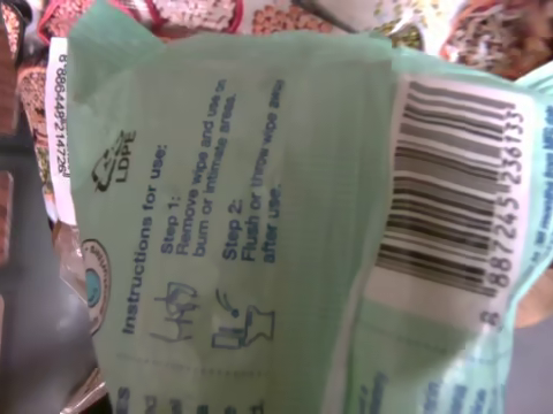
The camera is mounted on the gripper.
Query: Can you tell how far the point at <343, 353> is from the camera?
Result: The range from the camera to the point at <343, 353> is 5.2 centimeters.
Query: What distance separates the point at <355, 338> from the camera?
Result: The point at <355, 338> lies at roughly 5.1 centimeters from the camera.
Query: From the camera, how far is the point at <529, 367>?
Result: The range from the camera to the point at <529, 367> is 9.5 centimeters.
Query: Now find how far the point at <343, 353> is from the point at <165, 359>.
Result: The point at <165, 359> and the point at <343, 353> sit about 2.4 centimeters from each other.
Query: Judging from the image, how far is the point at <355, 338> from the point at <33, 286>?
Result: Between the point at <355, 338> and the point at <33, 286>, the distance is 10.4 centimeters.
